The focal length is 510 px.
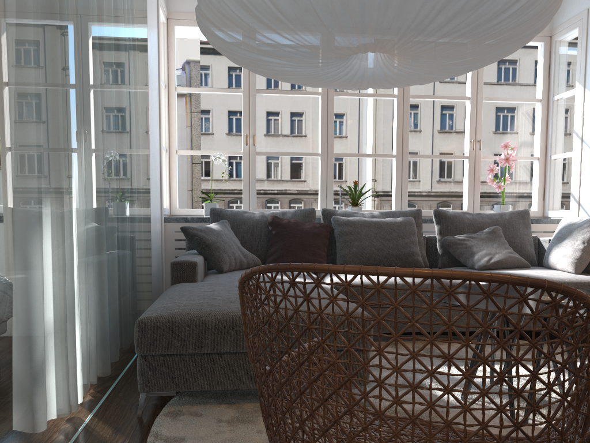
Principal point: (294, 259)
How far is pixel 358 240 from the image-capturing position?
3771 millimetres

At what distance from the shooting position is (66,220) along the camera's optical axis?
5.82 feet

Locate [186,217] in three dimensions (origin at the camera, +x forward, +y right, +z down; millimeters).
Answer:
(4132, -876, -341)

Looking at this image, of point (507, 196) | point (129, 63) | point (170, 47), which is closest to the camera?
point (129, 63)

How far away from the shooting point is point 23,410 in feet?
4.63

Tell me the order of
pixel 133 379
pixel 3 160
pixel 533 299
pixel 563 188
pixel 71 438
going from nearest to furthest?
pixel 533 299 → pixel 3 160 → pixel 71 438 → pixel 133 379 → pixel 563 188

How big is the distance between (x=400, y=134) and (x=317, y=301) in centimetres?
281

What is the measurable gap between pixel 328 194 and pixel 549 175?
207 cm

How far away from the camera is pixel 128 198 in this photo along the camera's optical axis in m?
2.77

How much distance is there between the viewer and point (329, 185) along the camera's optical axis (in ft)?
15.0

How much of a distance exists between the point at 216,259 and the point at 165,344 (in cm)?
139

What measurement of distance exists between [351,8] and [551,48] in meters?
3.89

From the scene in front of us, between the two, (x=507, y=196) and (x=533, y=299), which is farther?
(x=507, y=196)

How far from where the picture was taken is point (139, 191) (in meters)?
3.09

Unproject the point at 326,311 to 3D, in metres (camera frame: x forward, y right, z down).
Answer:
(2.13, 0.13, 0.21)

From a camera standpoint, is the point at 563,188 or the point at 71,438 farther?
the point at 563,188

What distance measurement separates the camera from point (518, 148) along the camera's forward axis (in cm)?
4920

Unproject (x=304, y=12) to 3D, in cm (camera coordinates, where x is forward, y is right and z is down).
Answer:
(173, 3, -84)

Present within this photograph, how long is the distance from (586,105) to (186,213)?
3471 mm

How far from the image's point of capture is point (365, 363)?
0.88 metres

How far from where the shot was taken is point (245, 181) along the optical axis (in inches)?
176

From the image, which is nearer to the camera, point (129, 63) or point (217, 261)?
point (129, 63)

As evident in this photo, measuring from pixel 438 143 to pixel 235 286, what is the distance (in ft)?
173
